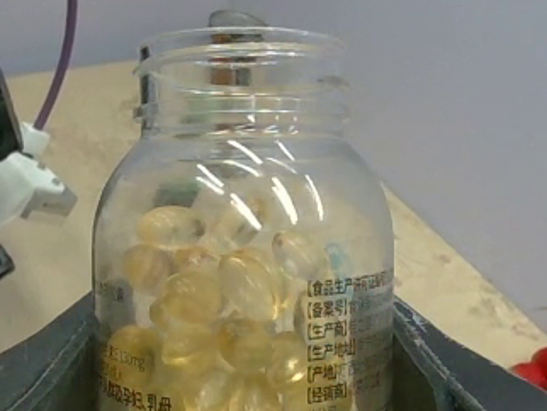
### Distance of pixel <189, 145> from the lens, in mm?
Somewhere near 97 millimeters.

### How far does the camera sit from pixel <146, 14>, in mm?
Looks like 873 millimeters.

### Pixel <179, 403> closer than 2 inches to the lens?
no

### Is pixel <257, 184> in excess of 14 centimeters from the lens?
no

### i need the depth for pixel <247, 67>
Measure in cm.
Estimated at 9.5 centimeters.

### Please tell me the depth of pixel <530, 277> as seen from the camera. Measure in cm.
Roughly 68.5 centimeters from the viewpoint.

